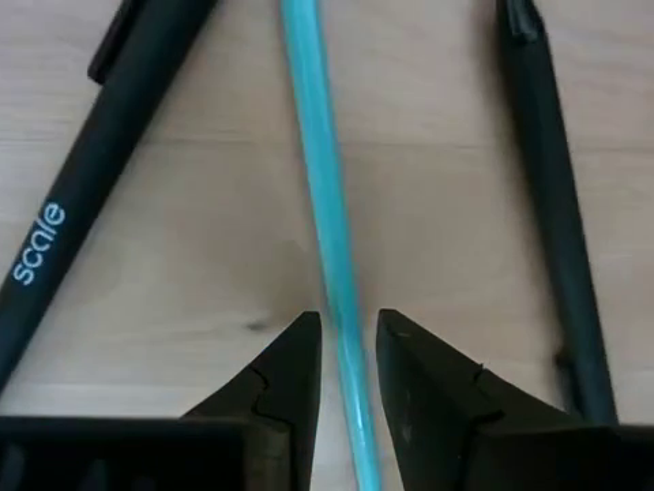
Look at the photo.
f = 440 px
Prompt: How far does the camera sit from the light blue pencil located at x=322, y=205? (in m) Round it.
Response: About 0.10 m.

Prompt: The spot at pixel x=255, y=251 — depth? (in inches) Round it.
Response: About 4 in.

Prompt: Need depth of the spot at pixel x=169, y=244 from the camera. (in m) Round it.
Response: About 0.10 m.

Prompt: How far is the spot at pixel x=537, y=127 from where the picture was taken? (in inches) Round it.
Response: About 4 in.

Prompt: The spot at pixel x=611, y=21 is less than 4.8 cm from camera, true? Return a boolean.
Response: False

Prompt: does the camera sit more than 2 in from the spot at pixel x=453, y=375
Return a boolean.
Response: True

